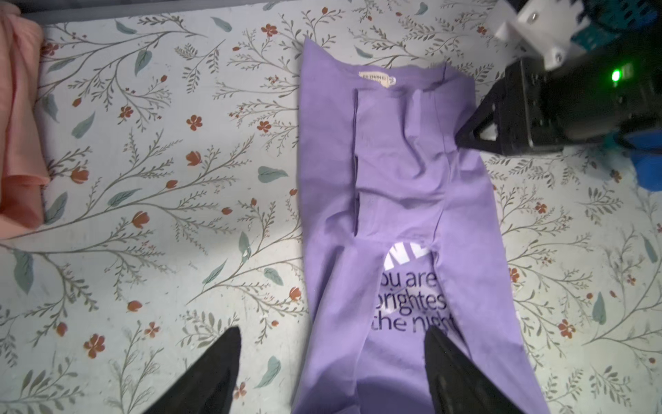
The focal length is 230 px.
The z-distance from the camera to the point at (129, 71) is 0.259 metres.
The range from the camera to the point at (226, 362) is 0.081 metres.
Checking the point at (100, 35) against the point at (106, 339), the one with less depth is the point at (106, 339).
